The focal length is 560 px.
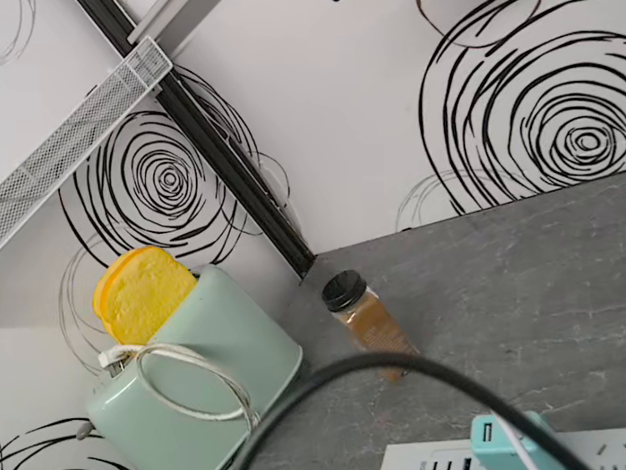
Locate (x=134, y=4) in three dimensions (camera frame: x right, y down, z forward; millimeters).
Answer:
(-255, -302, 776)

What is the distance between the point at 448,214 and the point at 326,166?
17.8cm

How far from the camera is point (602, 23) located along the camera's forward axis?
593 mm

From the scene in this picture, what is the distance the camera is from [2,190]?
2.031 feet

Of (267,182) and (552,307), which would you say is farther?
(267,182)

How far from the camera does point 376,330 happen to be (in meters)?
0.616

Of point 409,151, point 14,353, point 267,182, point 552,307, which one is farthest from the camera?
point 267,182

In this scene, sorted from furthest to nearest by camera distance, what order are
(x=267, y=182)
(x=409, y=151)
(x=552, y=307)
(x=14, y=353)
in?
(x=267, y=182) → (x=409, y=151) → (x=14, y=353) → (x=552, y=307)

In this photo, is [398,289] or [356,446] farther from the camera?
[398,289]

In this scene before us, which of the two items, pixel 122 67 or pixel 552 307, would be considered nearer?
pixel 552 307

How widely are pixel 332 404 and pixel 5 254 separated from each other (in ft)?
1.415

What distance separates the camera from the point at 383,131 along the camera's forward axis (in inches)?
30.12

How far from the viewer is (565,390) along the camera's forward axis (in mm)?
469

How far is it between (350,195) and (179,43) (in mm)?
319

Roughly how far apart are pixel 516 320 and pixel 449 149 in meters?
0.240

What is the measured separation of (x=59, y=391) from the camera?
65.6 centimetres

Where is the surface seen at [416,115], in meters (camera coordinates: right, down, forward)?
(0.116, -0.132, 0.733)

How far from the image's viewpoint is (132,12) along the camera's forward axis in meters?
0.783

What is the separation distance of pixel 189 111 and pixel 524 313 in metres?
0.532

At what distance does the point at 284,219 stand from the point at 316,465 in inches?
17.42

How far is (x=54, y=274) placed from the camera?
2.241 feet

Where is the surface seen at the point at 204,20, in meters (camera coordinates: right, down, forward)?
(-0.158, -0.280, 0.793)

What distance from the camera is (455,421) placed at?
0.557m
